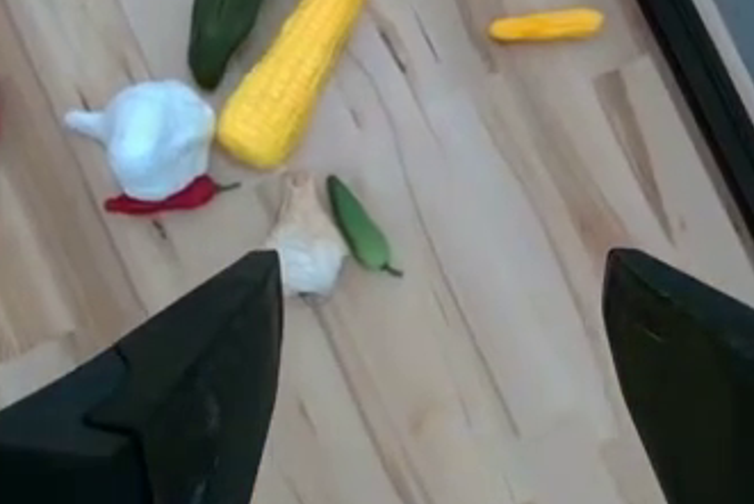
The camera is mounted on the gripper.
Along the horizontal axis of the image, is the yellow corn cob left or right of the white garlic @ [160, 137]?
Answer:
right
Where is the white garlic @ [160, 137] relative to the smaller garlic @ [306, 258] in the image, left or right?
Answer:
left
The smaller garlic @ [306, 258] stays where it is. Does the yellow corn cob need to move up or down in the image to get there?
Answer:
down
Considering only the image's vertical axis, to reach the white garlic @ [160, 137], which way does the smaller garlic @ [306, 258] need to move?
Answer:
up
